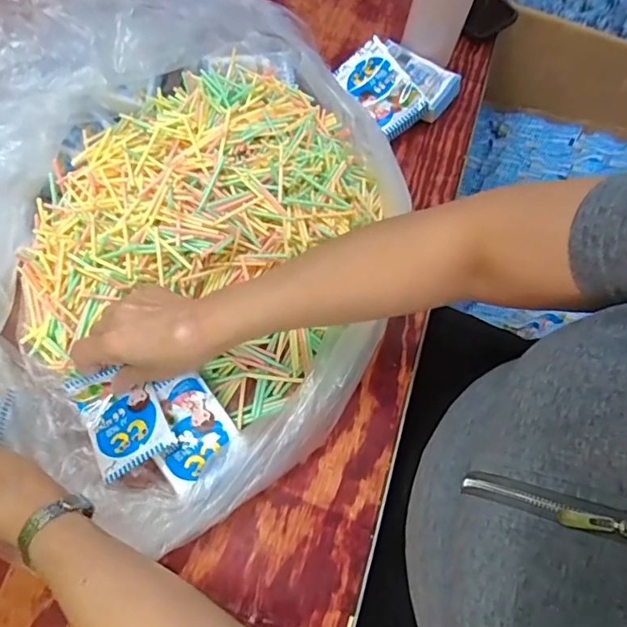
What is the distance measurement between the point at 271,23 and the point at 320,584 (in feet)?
1.870

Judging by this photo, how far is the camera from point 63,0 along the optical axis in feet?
1.605

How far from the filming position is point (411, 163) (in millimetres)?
621

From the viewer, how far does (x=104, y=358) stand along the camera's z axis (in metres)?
0.410

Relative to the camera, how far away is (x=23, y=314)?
0.494 metres

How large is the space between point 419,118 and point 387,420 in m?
0.352

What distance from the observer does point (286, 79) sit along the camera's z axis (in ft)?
1.982

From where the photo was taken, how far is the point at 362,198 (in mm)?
537

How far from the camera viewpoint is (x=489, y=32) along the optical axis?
704 mm

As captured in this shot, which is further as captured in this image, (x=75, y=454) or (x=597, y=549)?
(x=75, y=454)

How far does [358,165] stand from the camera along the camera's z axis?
579mm

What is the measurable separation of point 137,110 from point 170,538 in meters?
0.450

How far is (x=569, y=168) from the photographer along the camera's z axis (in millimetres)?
888

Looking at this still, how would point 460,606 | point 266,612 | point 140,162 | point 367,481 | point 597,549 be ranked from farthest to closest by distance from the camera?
point 140,162 → point 367,481 → point 266,612 → point 460,606 → point 597,549

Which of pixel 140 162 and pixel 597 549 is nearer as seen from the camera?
pixel 597 549

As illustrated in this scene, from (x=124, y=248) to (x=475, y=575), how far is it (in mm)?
389

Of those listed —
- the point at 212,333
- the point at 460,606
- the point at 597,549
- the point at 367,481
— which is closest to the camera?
the point at 597,549

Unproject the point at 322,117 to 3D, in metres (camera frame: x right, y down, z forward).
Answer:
(0.010, -0.222, 0.587)

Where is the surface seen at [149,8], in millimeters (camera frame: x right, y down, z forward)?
(-172, -319, 531)

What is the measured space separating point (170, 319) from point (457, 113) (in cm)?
46.2

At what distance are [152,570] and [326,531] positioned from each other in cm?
16.7

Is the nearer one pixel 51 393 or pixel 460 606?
pixel 460 606

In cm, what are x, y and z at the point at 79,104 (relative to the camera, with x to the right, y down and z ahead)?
(-24.2, -21.6, 52.4)
